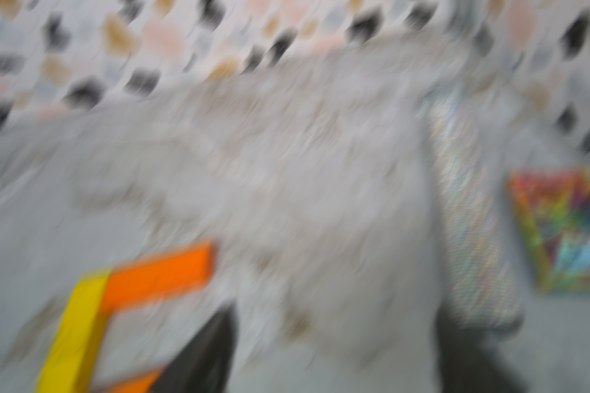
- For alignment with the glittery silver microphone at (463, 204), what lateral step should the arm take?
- Right: 9.5 centimeters.
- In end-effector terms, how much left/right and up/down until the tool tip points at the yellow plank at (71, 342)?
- Left: 20.2 centimeters and down: 12.7 centimeters.
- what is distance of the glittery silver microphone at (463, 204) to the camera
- Approx. 21.6 centimeters.
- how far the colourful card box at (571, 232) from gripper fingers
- Approx. 20.7 centimeters.
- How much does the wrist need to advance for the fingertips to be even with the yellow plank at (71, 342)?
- Approx. 7.3 centimeters.
